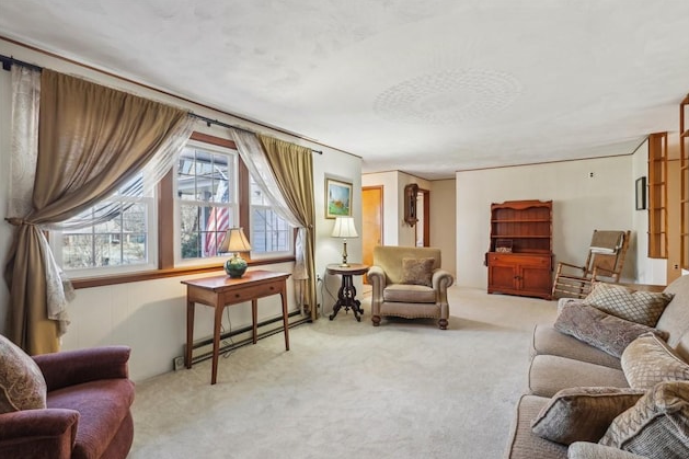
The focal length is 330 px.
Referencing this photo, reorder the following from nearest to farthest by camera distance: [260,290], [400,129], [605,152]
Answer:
[260,290] → [400,129] → [605,152]

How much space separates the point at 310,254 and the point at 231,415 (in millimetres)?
2135

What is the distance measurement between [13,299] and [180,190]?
4.35 ft

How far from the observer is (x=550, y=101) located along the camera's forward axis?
2885mm

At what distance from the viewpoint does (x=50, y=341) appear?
6.55 feet

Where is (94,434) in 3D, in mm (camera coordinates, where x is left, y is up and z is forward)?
(956, -785, 1270)

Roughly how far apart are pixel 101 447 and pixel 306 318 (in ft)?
9.18

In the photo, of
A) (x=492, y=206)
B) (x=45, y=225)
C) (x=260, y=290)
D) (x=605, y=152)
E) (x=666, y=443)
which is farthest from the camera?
(x=492, y=206)

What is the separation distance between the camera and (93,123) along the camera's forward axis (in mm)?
2215

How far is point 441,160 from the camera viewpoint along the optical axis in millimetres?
5388

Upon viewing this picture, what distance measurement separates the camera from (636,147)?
4535 millimetres

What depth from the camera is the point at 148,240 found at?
2.69 m

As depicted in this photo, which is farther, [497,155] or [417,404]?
[497,155]

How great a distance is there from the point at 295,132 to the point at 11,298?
277cm

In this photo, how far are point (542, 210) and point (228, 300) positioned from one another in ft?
17.3

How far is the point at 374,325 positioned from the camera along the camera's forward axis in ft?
12.7

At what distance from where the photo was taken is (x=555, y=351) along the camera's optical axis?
6.40 ft

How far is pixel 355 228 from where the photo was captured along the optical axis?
15.4 ft

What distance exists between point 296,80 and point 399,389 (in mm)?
2381

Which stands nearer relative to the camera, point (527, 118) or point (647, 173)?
point (527, 118)

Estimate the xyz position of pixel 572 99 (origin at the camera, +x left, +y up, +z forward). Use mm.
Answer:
(-1965, 1123, 2841)

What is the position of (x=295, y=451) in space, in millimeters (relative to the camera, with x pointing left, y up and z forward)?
(257, -1160, 1724)
